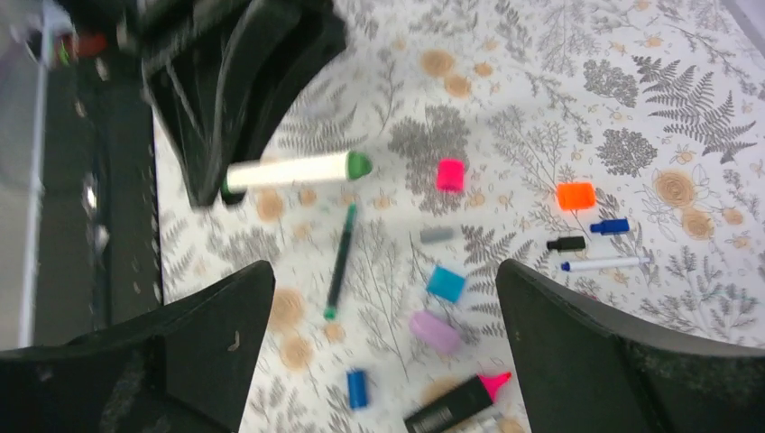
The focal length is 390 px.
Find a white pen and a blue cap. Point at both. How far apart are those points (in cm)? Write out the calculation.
White pen: at (617, 262), depth ~ 36.6 cm
Blue cap: at (447, 283), depth ~ 35.8 cm
Difference in the image plane ~ 16.3 cm
Depth difference = 36.6 - 35.8 = 0.8 cm
Total distance = sqrt(difference in the image plane**2 + depth difference**2) = sqrt(16.3**2 + 0.8**2) = 16.3 cm
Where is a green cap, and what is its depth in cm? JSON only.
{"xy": [357, 164], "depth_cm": 17.2}
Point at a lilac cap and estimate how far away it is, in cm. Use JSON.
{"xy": [428, 328], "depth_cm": 33.9}
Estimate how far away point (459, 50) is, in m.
0.466
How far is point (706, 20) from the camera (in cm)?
47.1
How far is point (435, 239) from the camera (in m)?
0.382
